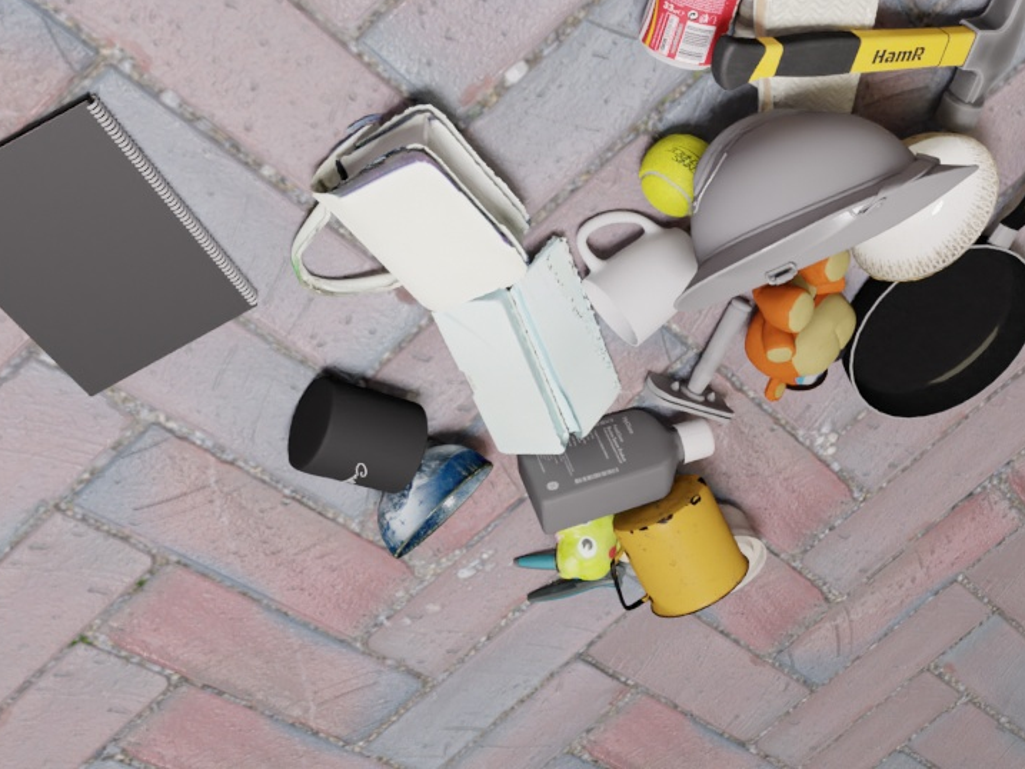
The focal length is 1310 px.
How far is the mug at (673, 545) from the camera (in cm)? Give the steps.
Opposite edges: (676, 475), (733, 591)
True span ~ 11.7 cm
Apparent span = sqrt((733 - 676)**2 + (591 - 475)**2) = 129 px
Distance = focal length * true span / apparent span = 1310 * 11.7 / 129 = 118.8 cm
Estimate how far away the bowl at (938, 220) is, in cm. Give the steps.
Opposite edges: (965, 134), (892, 283)
True span ~ 14.5 cm
Apparent span = sqrt((965 - 892)**2 + (283 - 134)**2) = 166 px
Distance = focal length * true span / apparent span = 1310 * 14.5 / 166 = 114.4 cm
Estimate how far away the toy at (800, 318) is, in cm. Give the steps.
Opposite edges: (847, 253), (769, 400)
True span ~ 14.7 cm
Apparent span = sqrt((847 - 769)**2 + (400 - 253)**2) = 166 px
Distance = focal length * true span / apparent span = 1310 * 14.7 / 166 = 116.0 cm
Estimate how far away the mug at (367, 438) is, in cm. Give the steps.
Opposite edges: (294, 409), (422, 458)
True span ~ 11.4 cm
Apparent span = sqrt((422 - 294)**2 + (458 - 409)**2) = 137 px
Distance = focal length * true span / apparent span = 1310 * 11.4 / 137 = 109.0 cm
